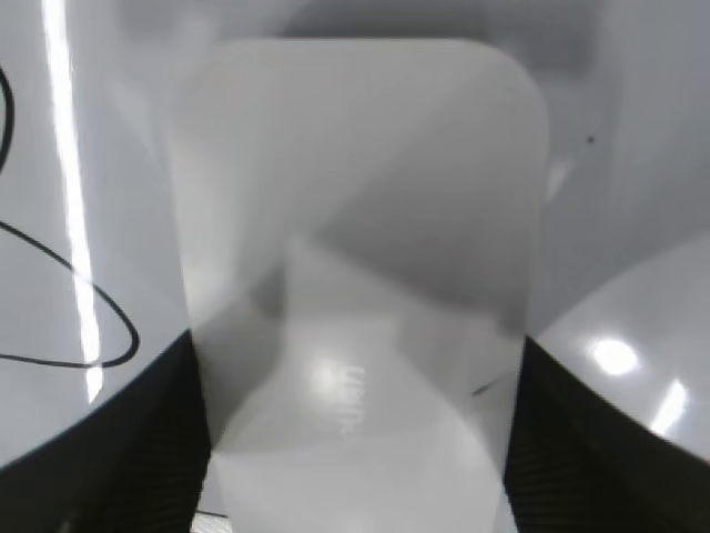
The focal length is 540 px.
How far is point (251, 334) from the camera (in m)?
0.101
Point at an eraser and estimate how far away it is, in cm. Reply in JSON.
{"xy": [356, 222], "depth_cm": 9.2}
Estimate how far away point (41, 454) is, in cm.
7.3
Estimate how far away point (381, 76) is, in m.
0.083
